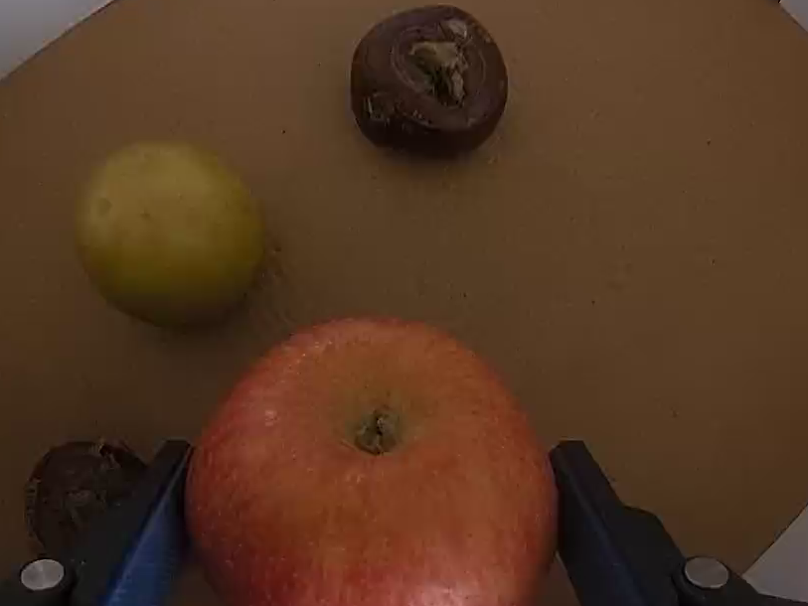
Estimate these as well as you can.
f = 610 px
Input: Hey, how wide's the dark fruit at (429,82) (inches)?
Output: About 1.8 in, judging by the image.
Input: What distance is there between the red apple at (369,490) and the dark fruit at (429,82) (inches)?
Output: Somewhere around 4.6 in.
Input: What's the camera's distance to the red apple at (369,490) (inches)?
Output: About 3.5 in.
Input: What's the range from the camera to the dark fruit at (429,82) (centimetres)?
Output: The dark fruit at (429,82) sits about 16.3 cm away.
